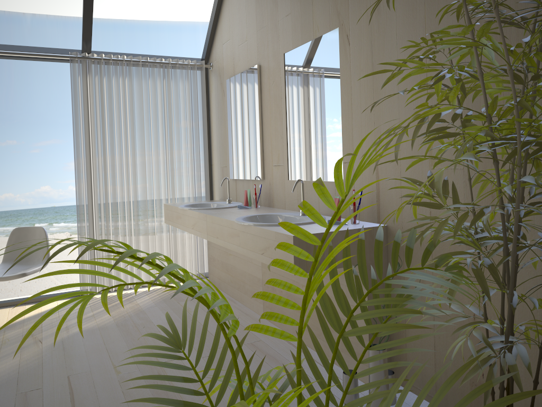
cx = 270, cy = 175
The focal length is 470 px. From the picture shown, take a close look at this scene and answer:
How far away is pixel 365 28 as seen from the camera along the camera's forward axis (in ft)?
7.87

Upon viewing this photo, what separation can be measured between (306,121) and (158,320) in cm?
178

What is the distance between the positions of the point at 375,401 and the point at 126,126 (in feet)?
10.1

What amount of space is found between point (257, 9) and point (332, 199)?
3.19 meters

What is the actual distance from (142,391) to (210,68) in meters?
3.04

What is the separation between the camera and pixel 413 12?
2.10 meters

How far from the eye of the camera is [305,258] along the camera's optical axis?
26.4 inches

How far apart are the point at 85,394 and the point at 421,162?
1954mm

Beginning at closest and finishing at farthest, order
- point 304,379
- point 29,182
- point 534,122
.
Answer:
point 304,379 < point 534,122 < point 29,182

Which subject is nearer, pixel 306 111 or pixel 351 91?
pixel 351 91

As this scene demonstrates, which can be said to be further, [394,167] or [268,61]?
[268,61]

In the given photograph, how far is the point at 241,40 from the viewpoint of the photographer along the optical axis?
3844 mm

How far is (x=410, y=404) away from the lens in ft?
6.87

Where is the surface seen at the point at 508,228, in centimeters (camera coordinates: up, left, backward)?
(-13, -57, -112)

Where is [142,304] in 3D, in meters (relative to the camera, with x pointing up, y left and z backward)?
(-1.04, 1.04, -3.79)

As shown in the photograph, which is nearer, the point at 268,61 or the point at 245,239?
the point at 245,239

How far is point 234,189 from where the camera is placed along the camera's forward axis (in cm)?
411

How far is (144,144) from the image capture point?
4.21 m

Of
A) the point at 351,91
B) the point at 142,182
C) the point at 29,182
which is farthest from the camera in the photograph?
the point at 29,182

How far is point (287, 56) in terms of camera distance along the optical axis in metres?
3.16

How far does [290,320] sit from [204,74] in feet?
13.1

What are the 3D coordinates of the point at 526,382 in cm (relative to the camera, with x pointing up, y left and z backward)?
(-74, -91, -167)

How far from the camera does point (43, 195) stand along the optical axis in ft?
43.3
